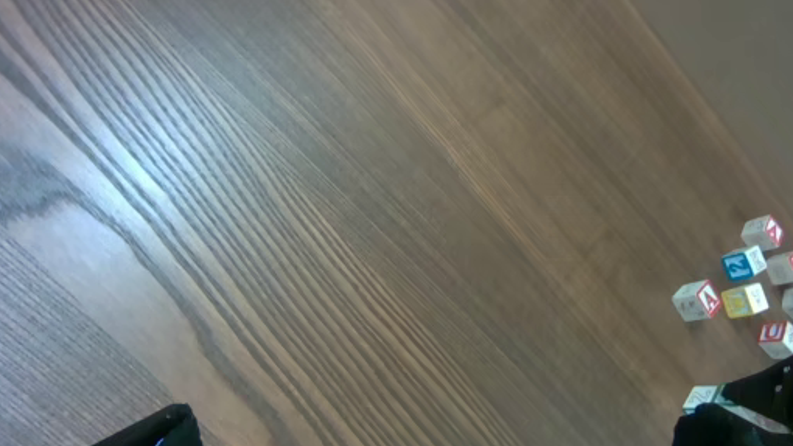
Estimate the camera's range to the Z-marked cube near [697, 297]. Roughly is fine.
50 centimetres
Planning a pinch grasp on the Z-marked cube near [697, 297]: how wide is it? Roughly is fine.
4 centimetres
